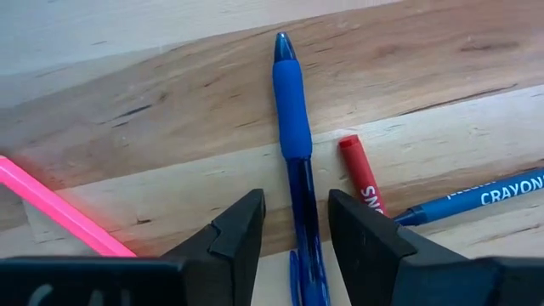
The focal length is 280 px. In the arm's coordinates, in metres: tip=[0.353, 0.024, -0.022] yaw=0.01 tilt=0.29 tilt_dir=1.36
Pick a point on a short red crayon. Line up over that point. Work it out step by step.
Short red crayon: pixel (362, 173)
Spot straight below the gripper: (299, 203)
Gap right in the picture ≈ 0.023 m
Gap up in the picture ≈ 0.013 m
Picture right, in the arm's axes = (cos(yaw), sin(yaw)) = (cos(0.01), sin(0.01)) = (1.000, 0.010)
Picture up, in the arm's axes = (-sin(yaw), cos(yaw)) = (-0.010, 1.000)
Move = gap right × picture right + gap up × picture up = 0.023 × (1.000, 0.010) + 0.013 × (-0.010, 1.000) = (0.023, 0.013) m
Goal = tip + move = (0.353, 0.024) + (0.023, 0.013) = (0.376, 0.037) m
Distance to move = √(0.023² + 0.013²) = 0.026 m
Lined up already (within 0.02 m)? 0.026 ≥ 0.02, so no
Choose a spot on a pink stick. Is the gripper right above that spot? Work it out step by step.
Pink stick: pixel (59, 212)
Spot straight below the gripper: (299, 203)
Gap right in the picture ≈ -0.090 m
Gap up in the picture ≈ -0.001 m
Picture right, in the arm's axes = (cos(yaw), sin(yaw)) = (cos(0.01), sin(0.01)) = (1.000, 0.010)
Picture up, in the arm's axes = (-sin(yaw), cos(yaw)) = (-0.010, 1.000)
Move = gap right × picture right + gap up × picture up = -0.090 × (1.000, 0.010) + (-0.001) × (-0.010, 1.000) = (-0.090, -0.002) m
Goal = tip + move = (0.353, 0.024) + (-0.090, -0.002) = (0.263, 0.022) m
Distance to move = √((-0.090)² + (-0.002)²) = 0.090 m
Lined up (within 0.02 m)? 0.090 ≥ 0.02, so no
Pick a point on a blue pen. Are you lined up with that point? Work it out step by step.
Blue pen: pixel (292, 135)
Spot straight below the gripper: (299, 203)
Gap right in the picture ≈ -0.004 m
Gap up in the picture ≈ 0.027 m
Picture right, in the arm's axes = (cos(yaw), sin(yaw)) = (cos(0.01), sin(0.01)) = (1.000, 0.010)
Picture up, in the arm's axes = (-sin(yaw), cos(yaw)) = (-0.010, 1.000)
Move = gap right × picture right + gap up × picture up = -0.004 × (1.000, 0.010) + 0.027 × (-0.010, 1.000) = (-0.004, 0.027) m
Goal = tip + move = (0.353, 0.024) + (-0.004, 0.027) = (0.349, 0.051) m
Distance to move = √((-0.004)² + 0.027²) = 0.027 m
Lined up (within 0.02 m)? 0.027 ≥ 0.02, so no
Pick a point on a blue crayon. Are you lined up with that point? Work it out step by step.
Blue crayon: pixel (484, 195)
Spot straight below the gripper: (299, 203)
Gap right in the picture ≈ 0.072 m
Gap up in the picture ≈ 0.003 m
Picture right, in the arm's axes = (cos(yaw), sin(yaw)) = (cos(0.01), sin(0.01)) = (1.000, 0.010)
Picture up, in the arm's axes = (-sin(yaw), cos(yaw)) = (-0.010, 1.000)
Move = gap right × picture right + gap up × picture up = 0.072 × (1.000, 0.010) + 0.003 × (-0.010, 1.000) = (0.072, 0.004) m
Goal = tip + move = (0.353, 0.024) + (0.072, 0.004) = (0.425, 0.028) m
Distance to move = √(0.072² + 0.004²) = 0.072 m
Lined up (within 0.02 m)? 0.072 ≥ 0.02, so no
